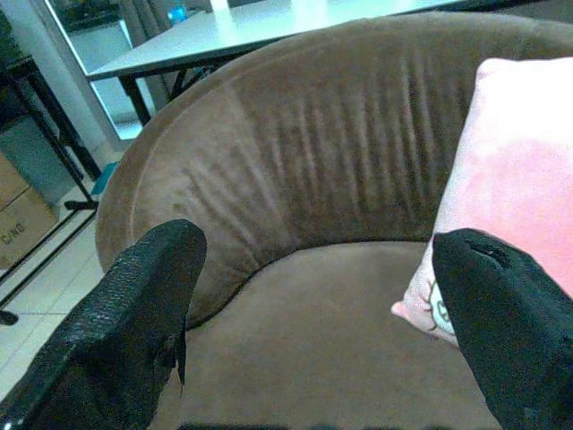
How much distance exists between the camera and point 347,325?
54.5 cm

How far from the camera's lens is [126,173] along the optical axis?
567 mm

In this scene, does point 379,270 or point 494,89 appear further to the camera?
point 379,270

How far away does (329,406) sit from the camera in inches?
17.96

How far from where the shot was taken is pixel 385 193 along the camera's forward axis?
636mm

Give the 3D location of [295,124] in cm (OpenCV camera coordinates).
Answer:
(0.8, -15.3, 62.3)

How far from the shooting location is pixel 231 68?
649mm

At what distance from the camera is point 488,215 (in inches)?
16.47

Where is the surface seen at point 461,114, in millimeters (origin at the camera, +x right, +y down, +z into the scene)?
(264, -156, 562)

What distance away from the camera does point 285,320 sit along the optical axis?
58.0 centimetres

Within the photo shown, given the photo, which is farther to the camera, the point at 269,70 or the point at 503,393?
the point at 269,70

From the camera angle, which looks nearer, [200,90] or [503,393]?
[503,393]

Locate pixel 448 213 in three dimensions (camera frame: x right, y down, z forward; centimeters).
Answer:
(20.2, -0.2, 46.7)

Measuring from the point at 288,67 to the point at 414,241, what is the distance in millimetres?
382

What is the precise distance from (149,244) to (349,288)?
0.554 metres

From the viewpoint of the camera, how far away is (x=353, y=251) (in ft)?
2.257

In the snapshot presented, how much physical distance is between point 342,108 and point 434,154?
0.168 m

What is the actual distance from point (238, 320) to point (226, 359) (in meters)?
0.075

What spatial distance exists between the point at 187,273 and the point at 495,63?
0.524 metres

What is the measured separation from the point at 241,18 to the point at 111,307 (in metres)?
1.123

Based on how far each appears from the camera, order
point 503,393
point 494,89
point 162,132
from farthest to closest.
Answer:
point 162,132 → point 494,89 → point 503,393

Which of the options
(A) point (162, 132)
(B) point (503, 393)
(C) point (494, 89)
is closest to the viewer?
(B) point (503, 393)

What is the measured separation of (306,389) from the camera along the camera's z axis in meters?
0.479
